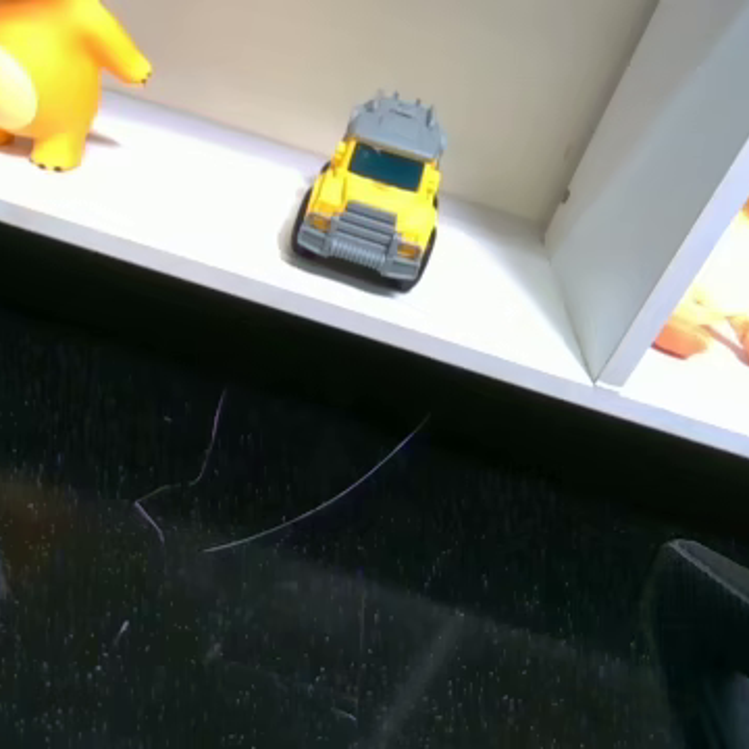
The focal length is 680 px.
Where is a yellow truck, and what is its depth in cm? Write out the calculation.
Position in the image: (365, 225)
Edge pixels: (324, 167), (437, 205)
Size in pixels = √((437 - 324)² + (205 - 167)²) = 119 px
Physical size ≈ 5.3 cm
Depth = focal length × physical size / size in pixels = 680 × 5.3 / 119 = 30.3 cm
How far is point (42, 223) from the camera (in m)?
0.305
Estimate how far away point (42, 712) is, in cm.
22.0
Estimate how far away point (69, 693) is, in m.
0.227
